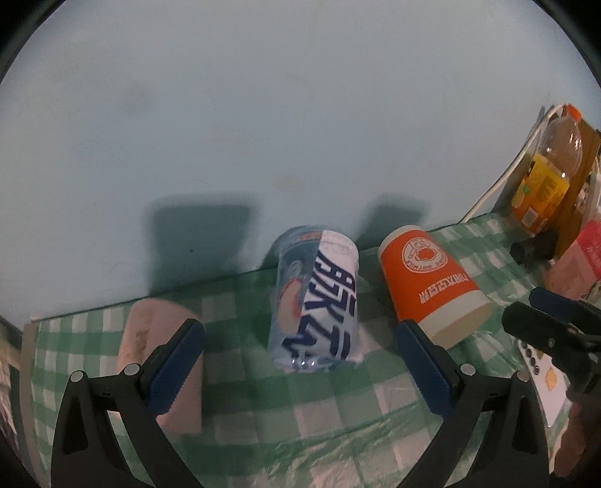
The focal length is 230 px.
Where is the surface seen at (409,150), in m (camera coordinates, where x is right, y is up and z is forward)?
(0.098, 0.091, 0.173)

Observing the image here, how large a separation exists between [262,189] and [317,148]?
2.01 inches

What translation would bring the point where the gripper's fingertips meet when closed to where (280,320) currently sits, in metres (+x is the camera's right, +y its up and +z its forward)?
(-0.012, -0.009, 0.014)

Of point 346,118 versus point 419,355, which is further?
point 346,118

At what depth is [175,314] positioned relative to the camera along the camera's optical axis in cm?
14.4

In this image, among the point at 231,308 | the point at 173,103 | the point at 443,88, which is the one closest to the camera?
the point at 173,103

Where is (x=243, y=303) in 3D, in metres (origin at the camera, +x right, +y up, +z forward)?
(-0.053, -0.048, 0.212)

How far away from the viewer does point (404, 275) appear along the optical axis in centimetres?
17.2

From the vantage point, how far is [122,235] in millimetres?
155

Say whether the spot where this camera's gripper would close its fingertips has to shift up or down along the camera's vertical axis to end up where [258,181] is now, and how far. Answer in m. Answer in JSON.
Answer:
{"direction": "up", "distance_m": 0.087}

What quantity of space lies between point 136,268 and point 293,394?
18.7cm

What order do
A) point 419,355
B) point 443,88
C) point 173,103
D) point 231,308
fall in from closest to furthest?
point 419,355 → point 173,103 → point 443,88 → point 231,308

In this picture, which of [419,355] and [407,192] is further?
[407,192]

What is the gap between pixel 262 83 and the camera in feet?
0.35

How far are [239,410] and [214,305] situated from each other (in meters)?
0.10

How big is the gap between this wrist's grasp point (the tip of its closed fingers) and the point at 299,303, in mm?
13

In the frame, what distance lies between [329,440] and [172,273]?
0.689 ft

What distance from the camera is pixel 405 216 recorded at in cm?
24.6

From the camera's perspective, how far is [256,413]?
150mm

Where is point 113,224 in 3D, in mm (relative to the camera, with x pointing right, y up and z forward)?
(-152, 23, 143)

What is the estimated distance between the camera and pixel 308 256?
0.542 feet

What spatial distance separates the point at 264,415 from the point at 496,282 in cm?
30.6

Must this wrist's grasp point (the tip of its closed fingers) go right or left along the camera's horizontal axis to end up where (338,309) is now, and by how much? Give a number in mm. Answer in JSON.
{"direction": "right", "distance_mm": 25}

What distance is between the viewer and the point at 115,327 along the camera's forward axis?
0.18 meters

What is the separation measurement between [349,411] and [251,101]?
0.23 m

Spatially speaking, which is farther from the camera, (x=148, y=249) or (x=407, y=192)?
(x=407, y=192)

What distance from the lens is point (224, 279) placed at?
228 millimetres
